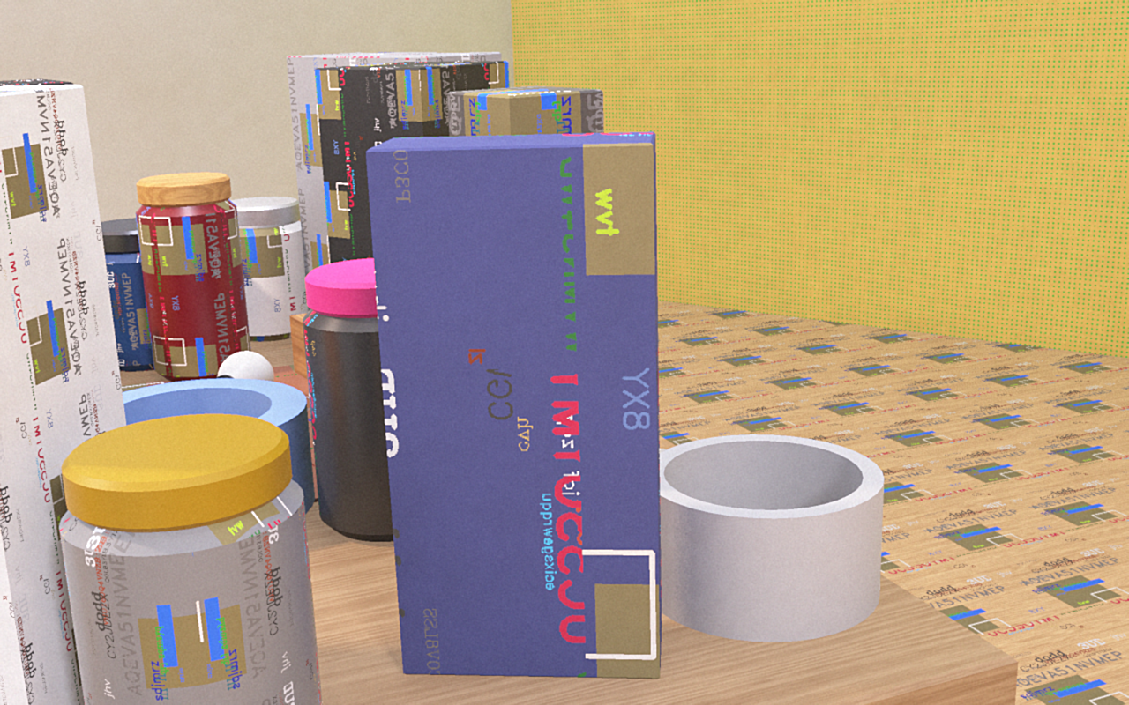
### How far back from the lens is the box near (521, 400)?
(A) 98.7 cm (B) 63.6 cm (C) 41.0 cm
(C) 41.0 cm

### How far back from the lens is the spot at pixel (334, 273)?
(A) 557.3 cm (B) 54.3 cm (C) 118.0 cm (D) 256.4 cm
(B) 54.3 cm

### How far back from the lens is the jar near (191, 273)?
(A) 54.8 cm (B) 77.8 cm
(B) 77.8 cm

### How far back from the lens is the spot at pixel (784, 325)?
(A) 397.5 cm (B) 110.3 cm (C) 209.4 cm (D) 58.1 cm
(A) 397.5 cm

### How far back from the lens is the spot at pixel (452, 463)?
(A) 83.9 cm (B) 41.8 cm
(B) 41.8 cm

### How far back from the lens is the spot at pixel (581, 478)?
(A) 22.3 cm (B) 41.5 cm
(B) 41.5 cm

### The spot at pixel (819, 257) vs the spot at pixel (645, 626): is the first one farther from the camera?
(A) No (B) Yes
(B) Yes

